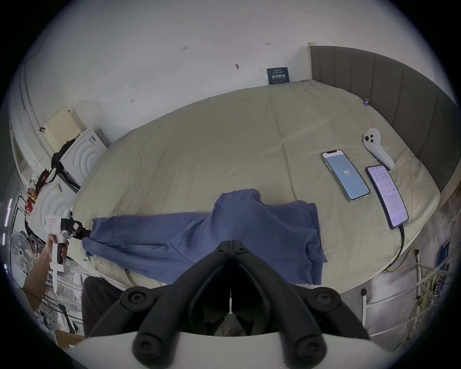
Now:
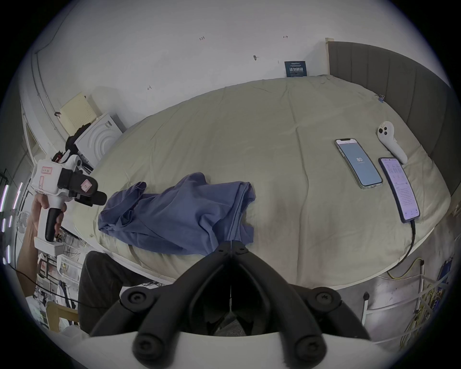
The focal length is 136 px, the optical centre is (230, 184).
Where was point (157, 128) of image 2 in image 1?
[141, 145]
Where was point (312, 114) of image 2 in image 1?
[297, 127]
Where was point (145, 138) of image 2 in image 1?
[130, 156]
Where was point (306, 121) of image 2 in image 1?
[292, 134]
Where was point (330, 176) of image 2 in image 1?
[318, 194]
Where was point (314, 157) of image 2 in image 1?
[301, 174]
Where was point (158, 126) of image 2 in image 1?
[142, 142]
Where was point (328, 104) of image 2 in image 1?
[312, 113]
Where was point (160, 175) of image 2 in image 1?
[149, 199]
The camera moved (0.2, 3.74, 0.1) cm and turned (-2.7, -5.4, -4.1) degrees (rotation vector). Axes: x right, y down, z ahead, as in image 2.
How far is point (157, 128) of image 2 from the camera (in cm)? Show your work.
Match in image 1: (141, 145)
Lens distortion: too large to triangulate
Depth ≈ 66.6 cm
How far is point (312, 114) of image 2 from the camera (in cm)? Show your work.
Match in image 1: (297, 127)
Lens distortion: too large to triangulate
Depth ≈ 34.3 cm
